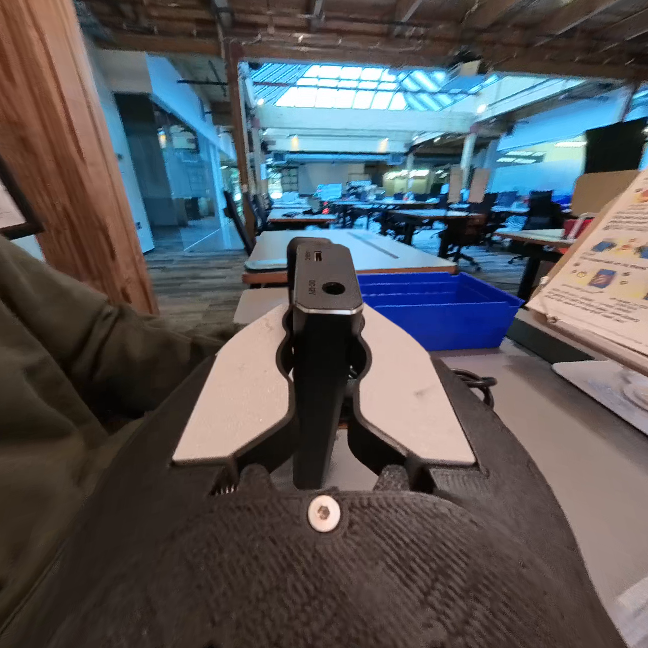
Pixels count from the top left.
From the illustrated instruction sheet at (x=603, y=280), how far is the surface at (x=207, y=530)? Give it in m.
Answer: 0.54m
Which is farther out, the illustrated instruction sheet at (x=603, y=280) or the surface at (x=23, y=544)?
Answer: the illustrated instruction sheet at (x=603, y=280)
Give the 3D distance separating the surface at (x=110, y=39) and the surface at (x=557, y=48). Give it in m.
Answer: 6.98m
